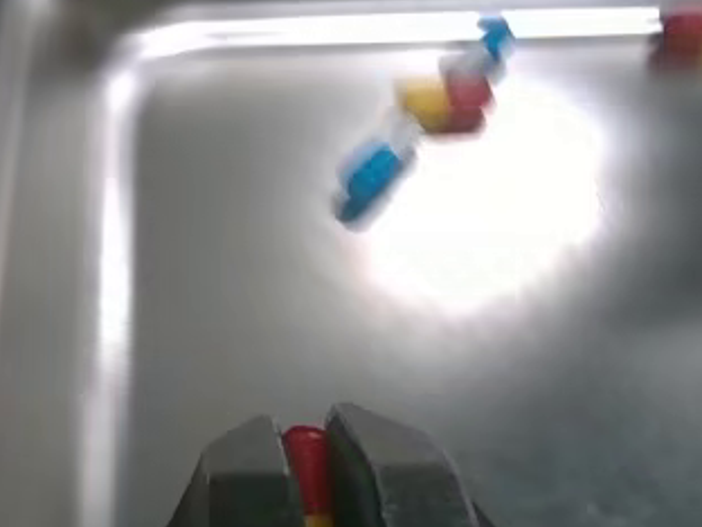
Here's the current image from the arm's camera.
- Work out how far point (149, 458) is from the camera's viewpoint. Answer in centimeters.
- 13.1 centimeters.
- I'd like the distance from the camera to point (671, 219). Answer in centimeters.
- 17.1 centimeters.
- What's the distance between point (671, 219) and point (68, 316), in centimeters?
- 10.9 centimeters.
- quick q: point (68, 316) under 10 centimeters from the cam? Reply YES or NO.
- NO.
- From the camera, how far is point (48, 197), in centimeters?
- 15.1 centimeters.
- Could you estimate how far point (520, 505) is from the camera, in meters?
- 0.132 meters.
